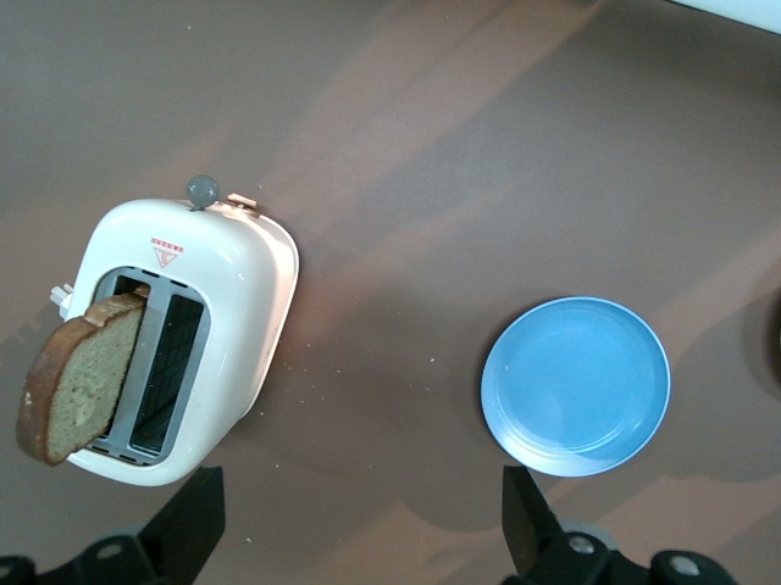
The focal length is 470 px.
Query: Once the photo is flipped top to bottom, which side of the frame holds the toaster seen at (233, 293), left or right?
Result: Left
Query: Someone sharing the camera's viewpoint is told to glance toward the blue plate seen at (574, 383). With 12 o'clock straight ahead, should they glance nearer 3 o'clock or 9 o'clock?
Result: 3 o'clock
